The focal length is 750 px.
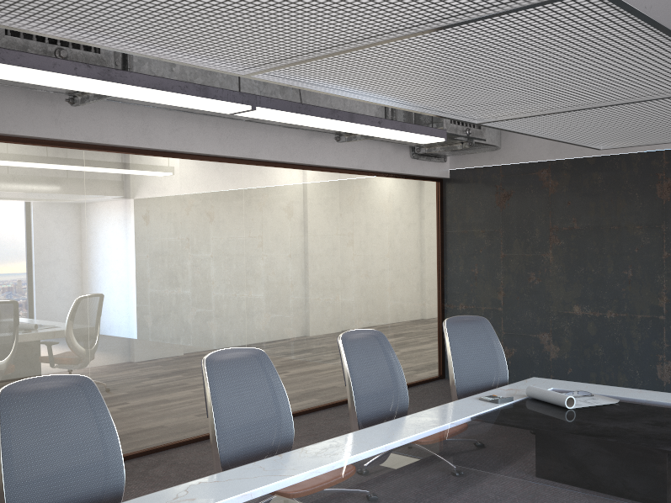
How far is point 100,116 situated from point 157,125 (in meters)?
0.49

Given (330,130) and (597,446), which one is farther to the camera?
(330,130)

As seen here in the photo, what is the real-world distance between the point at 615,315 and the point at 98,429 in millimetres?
6091

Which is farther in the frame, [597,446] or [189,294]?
[189,294]

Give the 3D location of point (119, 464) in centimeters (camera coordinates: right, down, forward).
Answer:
(-86, 85, 295)

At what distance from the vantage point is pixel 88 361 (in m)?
5.59

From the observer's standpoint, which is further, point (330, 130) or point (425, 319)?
point (425, 319)

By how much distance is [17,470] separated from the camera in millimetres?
2665

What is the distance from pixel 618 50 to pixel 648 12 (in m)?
0.47

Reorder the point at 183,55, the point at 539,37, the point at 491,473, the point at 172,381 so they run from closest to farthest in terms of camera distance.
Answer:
the point at 539,37, the point at 183,55, the point at 491,473, the point at 172,381

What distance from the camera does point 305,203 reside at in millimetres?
7327

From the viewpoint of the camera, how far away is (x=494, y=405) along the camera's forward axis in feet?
13.6

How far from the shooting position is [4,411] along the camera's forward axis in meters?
2.71

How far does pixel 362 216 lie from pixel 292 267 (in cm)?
118

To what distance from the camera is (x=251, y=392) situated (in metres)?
3.54

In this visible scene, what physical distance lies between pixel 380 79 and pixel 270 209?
13.5ft

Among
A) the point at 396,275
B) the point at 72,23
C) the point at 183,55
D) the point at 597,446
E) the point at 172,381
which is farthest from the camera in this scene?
the point at 396,275

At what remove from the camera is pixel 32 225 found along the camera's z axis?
528 cm

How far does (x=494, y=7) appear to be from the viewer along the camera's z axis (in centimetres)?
207

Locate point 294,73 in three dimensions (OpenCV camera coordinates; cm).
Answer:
(-16, -67, 284)

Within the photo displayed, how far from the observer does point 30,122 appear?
16.9 feet

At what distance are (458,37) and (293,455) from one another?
1.87 metres

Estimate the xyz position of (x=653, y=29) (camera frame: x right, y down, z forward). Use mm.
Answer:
(982, -687, 2315)
